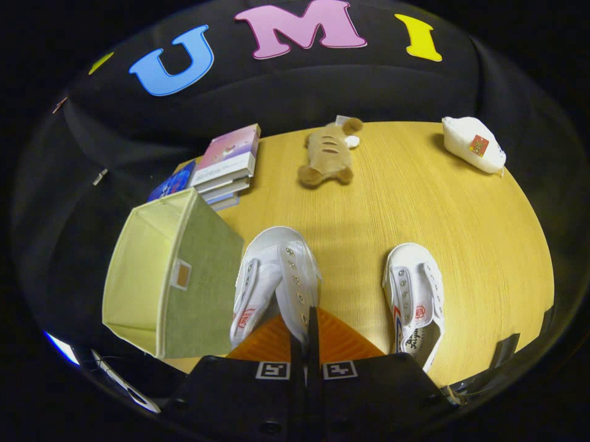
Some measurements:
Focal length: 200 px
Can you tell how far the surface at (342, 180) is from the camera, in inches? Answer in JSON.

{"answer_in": 16}

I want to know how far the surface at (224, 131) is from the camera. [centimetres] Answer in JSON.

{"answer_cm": 67}

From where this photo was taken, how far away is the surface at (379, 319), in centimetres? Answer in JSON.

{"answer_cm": 25}

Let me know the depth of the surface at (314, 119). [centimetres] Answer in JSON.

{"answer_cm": 62}

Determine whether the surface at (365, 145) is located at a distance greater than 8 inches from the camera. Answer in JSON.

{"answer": true}

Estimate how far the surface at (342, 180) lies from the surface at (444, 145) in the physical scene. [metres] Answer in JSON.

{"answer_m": 0.33}

